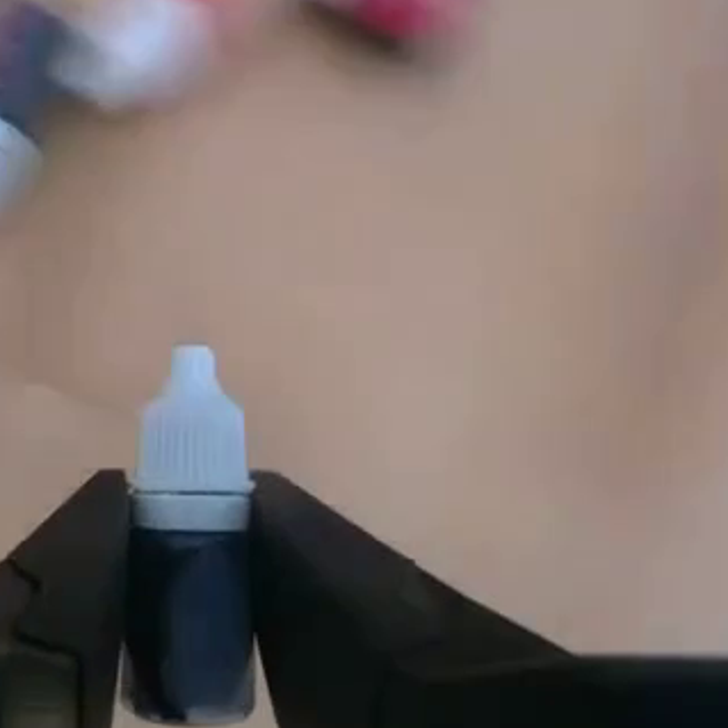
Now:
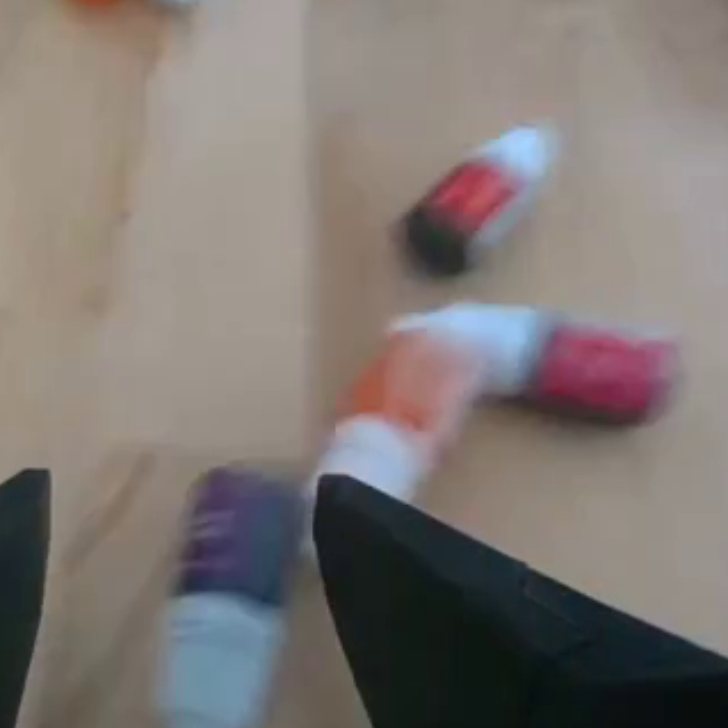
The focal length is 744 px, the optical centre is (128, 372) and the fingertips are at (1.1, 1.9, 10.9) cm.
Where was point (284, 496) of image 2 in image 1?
[59, 32]
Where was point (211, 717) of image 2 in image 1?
out of view
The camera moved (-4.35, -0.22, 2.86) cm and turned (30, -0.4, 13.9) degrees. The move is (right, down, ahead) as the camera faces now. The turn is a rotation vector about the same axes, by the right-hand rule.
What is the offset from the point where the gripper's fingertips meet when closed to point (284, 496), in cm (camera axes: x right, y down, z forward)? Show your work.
In image 1: (59, 32)
Lens distortion: small
With the camera's turn undone = (59, 32) rotated by (-30, 0.4, -13.9) degrees = (42, 463)
Parallax in x = 42 - 284 = -242 px
Pixels from centre = 42 - 128 = -86 px
Depth = (focal length * move right - pixels from centre * move ahead) / parallax = (744 * (-4.35) - (-86) * 2.86) / (-242) = (-3236.4 - (-245.96)) / (-242) = -2990.44 / (-242) = 12.4 cm
Right of the camera = (x - centre x) * depth / focal length = (284 - 128) * 12.4 / 744 = 2.6 cm
Down from the camera = (y - centre y) * depth / focal length = (496 - 372) * 12.4 / 744 = 2.1 cm
Offset = (right, down, depth) - fingertips = (2.6, 2.1, 12.4) - (1.1, 1.9, 10.9) = (1.5, 0.2, 1.5) cm
If I closed now, would that point be between the fingertips? maybe
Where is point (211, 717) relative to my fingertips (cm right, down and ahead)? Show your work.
In image 1: out of view, so can't triangulate
Depth ~ 10.8 cm
Right of the camera = (x - centre x) * depth / focal length = (211 - 128) * 10.8 / 744 = 1.2 cm
Down from the camera = (y - centre y) * depth / focal length = (717 - 372) * 10.8 / 744 = 5.0 cm
Offset = (right, down, depth) - fingertips = (1.2, 5.0, 10.8) - (1.1, 1.9, 10.9) = (0.1, 3.1, -0.1) cm
If I closed now, would that point be between the fingertips? no
